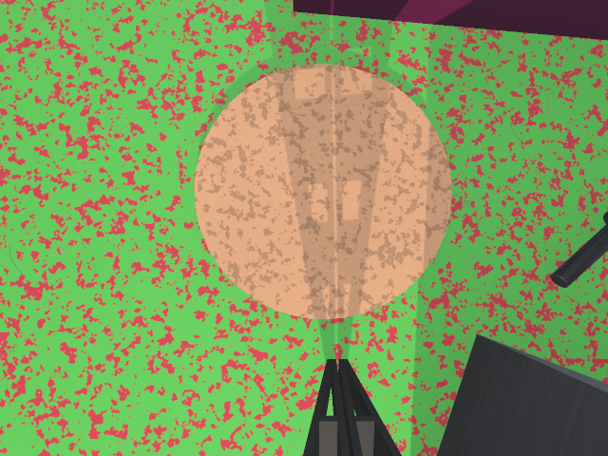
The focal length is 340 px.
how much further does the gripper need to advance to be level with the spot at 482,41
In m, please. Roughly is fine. 0.04 m along the approach axis.
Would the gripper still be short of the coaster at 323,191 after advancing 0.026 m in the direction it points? no
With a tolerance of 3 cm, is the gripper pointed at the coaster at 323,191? no
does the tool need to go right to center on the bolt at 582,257 yes
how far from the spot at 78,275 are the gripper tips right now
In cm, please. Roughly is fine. Something like 9 cm.
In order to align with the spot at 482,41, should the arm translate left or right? It's right for the spot at 482,41.
